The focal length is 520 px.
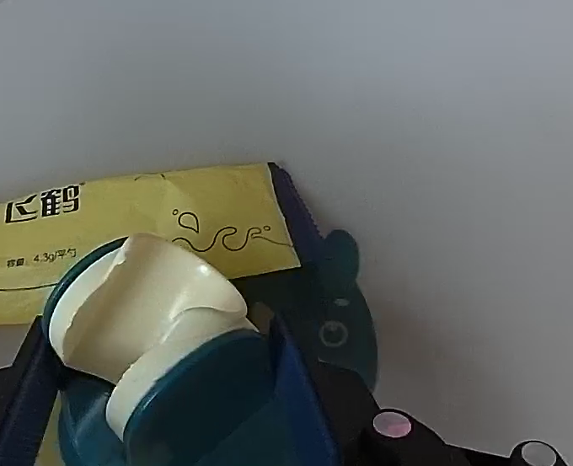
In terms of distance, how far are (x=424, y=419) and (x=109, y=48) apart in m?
0.20

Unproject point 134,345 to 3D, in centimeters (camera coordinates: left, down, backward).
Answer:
(2.7, 2.1, -8.9)

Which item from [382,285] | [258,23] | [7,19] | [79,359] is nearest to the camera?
[79,359]

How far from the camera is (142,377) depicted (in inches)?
3.13

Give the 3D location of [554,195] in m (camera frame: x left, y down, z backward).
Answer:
(-0.093, -0.011, -0.161)

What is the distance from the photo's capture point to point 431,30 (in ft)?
0.71

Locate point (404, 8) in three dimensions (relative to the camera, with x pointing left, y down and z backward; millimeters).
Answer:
(-61, -105, -230)

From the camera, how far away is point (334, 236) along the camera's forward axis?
155 mm

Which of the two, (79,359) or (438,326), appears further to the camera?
(438,326)

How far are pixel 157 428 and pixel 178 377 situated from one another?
14mm

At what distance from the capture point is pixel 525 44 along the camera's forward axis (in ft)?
0.69

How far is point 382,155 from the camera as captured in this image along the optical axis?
17.4cm

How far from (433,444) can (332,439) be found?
0.02 metres

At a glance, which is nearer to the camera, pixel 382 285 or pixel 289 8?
pixel 382 285

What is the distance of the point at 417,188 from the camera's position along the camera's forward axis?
16.5cm

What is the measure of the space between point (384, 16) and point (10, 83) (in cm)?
18.2

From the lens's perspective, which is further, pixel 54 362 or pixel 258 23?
pixel 258 23

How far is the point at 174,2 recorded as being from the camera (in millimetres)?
245

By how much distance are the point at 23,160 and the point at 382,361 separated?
5.87 inches

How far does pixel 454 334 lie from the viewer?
0.14 meters

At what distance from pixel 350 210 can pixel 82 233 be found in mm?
80

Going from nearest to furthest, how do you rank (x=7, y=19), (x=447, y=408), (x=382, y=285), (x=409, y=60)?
(x=447, y=408), (x=382, y=285), (x=409, y=60), (x=7, y=19)

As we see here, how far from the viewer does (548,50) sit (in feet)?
0.68
